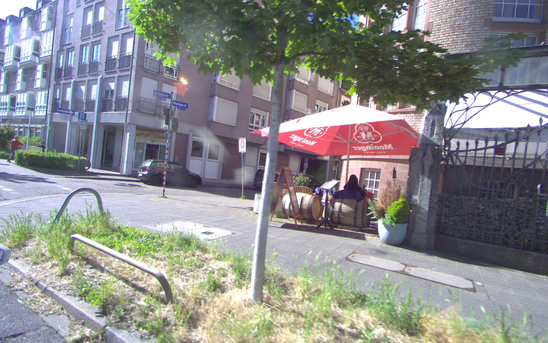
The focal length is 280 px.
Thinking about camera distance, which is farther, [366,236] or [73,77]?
[73,77]

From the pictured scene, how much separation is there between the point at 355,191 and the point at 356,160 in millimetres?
4906

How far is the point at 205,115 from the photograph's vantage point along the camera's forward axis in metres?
22.1

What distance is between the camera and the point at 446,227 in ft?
17.8

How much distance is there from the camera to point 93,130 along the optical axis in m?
24.2

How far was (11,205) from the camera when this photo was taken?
261 inches

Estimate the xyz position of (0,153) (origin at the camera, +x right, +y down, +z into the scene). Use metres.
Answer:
(-19.32, -1.74, 19.79)

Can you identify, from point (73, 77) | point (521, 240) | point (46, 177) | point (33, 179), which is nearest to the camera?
point (521, 240)

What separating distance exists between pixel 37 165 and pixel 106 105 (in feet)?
21.3

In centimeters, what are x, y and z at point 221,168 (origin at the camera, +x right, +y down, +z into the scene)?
(-451, -86, 2354)

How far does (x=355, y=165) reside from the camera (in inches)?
449

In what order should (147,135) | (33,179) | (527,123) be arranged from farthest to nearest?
(147,135) → (33,179) → (527,123)

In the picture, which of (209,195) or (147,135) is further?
(147,135)

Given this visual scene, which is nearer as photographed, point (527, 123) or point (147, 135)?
point (527, 123)

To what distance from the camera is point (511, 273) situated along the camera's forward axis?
451 cm

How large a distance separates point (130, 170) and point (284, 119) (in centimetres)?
1892

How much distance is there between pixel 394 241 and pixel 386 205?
0.68 metres

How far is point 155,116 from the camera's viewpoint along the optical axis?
19.6 meters

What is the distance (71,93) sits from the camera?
2261 cm

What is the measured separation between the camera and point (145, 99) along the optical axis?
19.0 m

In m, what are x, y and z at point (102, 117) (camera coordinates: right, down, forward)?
(-12.45, -4.26, 20.26)

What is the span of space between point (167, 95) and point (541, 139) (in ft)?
36.0

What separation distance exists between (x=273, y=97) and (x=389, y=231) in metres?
3.89
